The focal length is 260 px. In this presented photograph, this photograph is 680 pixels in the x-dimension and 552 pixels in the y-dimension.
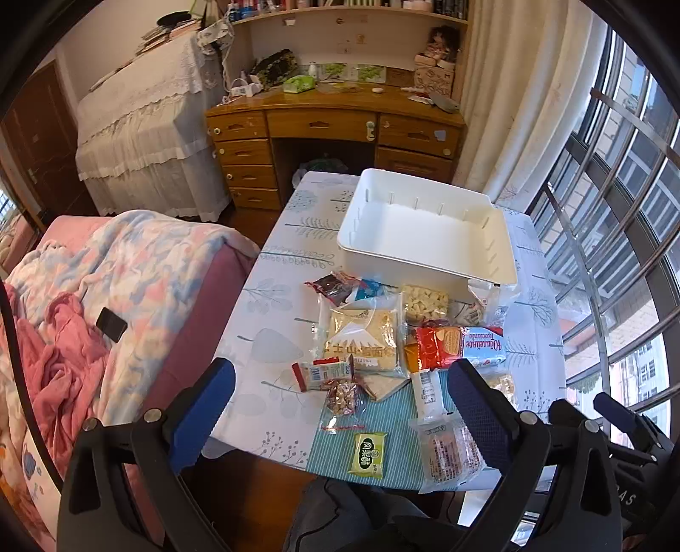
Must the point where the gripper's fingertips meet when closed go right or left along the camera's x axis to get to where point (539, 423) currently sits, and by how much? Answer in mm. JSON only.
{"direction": "right", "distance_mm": 66}

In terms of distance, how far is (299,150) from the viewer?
1346mm

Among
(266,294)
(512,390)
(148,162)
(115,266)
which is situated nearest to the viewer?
(512,390)

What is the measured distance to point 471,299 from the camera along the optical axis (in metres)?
0.42

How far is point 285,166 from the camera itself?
126.6 cm

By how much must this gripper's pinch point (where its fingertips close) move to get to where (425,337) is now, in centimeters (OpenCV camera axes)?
(12.0, 3.3, 21.0)

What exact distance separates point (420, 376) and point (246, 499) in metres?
0.94

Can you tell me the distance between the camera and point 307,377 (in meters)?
0.34

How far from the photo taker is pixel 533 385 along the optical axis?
0.35 m

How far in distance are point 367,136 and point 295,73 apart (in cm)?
71.3

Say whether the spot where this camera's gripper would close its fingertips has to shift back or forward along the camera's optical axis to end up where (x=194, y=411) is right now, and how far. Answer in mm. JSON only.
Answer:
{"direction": "back", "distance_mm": 57}

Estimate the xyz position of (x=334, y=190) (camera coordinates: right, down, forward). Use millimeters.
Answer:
(-9, -244, 621)

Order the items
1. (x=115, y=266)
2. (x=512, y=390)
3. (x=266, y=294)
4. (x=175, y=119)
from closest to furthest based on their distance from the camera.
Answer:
(x=512, y=390), (x=266, y=294), (x=115, y=266), (x=175, y=119)

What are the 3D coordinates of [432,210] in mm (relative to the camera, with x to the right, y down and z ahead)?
(218, -179, 563)

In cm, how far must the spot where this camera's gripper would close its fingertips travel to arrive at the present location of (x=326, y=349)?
23.0

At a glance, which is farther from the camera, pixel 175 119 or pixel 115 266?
pixel 175 119

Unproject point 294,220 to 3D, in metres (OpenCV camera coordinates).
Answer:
(-0.097, -0.150, 0.563)

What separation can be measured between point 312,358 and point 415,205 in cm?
40.7

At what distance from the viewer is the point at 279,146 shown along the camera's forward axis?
3.712 feet

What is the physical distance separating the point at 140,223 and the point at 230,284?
0.49 metres

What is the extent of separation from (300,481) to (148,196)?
1801 mm

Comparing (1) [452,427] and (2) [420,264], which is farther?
(2) [420,264]

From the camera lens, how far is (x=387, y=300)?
1.314 ft

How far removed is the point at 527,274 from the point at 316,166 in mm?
1278

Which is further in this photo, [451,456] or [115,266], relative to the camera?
[115,266]

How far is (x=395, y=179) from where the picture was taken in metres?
0.53

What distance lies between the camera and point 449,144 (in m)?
0.87
